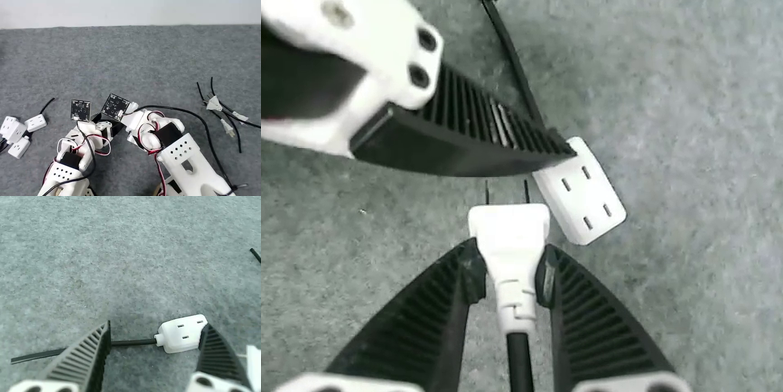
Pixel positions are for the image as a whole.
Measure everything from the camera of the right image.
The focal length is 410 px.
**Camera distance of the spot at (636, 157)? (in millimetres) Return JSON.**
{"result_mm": 223}

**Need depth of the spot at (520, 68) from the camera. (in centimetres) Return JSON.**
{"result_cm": 20.6}

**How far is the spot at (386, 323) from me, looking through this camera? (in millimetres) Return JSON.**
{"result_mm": 93}

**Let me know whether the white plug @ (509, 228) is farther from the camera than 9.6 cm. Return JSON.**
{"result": true}

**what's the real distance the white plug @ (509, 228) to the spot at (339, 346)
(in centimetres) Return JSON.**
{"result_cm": 12.4}

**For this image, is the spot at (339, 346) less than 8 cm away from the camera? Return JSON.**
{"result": false}

